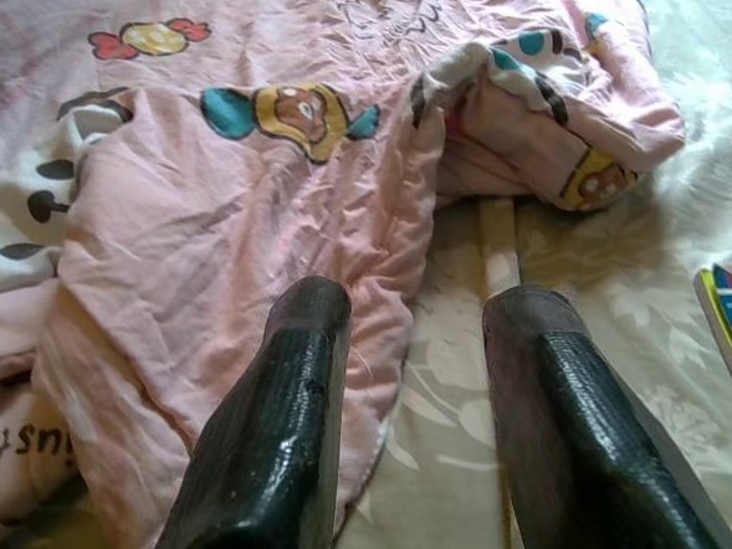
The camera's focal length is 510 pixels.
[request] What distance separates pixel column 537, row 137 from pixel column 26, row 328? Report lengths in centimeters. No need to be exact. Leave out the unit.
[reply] 33
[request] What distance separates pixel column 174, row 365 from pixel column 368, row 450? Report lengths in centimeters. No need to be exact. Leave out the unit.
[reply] 11
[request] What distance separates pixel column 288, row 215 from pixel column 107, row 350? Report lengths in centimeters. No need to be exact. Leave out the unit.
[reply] 14
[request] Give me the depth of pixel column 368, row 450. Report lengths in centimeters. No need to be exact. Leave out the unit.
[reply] 27
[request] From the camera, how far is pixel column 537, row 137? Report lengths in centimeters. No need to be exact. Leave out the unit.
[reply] 35
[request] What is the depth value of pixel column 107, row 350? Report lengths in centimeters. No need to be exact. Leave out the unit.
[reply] 23
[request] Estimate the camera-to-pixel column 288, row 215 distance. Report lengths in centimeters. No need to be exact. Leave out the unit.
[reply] 32
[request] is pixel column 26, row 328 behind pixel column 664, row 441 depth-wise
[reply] yes
